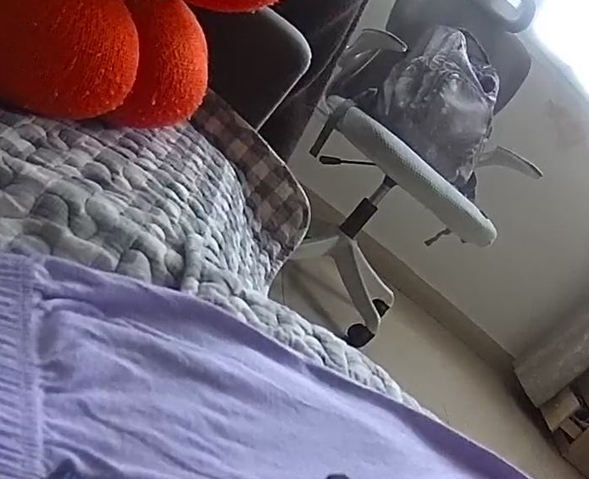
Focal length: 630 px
Is point <236, 15> nearer to the camera than point <64, 369>, or the other way round? Format: JSON Answer: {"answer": "point <64, 369>"}
Depth to point <507, 430>, please. Report lengths in meters. Format: JSON Answer: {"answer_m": 1.99}
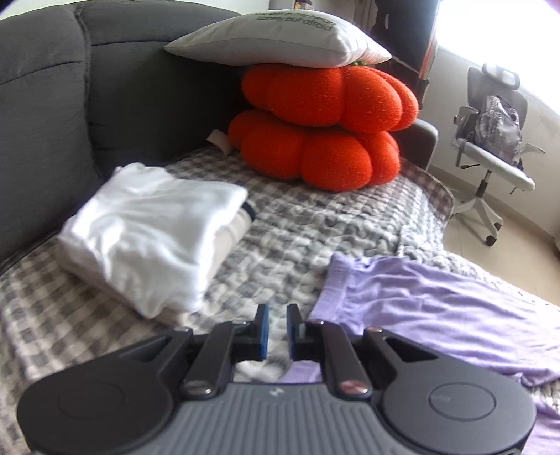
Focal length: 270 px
Is point <73, 180> nearer to the camera than point <386, 288>, or the other way round? Format: JSON Answer: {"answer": "point <386, 288>"}
Depth to point <151, 179>, please. Report lengths in meters. Format: JSON Answer: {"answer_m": 0.30}
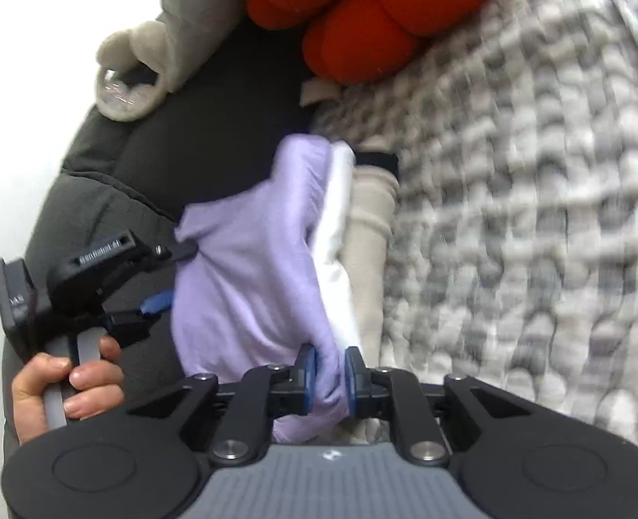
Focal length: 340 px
Is point <211, 161> nearer to the camera than point <416, 182>, or the other way round? Format: JSON Answer: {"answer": "point <416, 182>"}
Depth to point <96, 129>, please. Report lengths in meters. Format: JSON Answer: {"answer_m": 0.47}
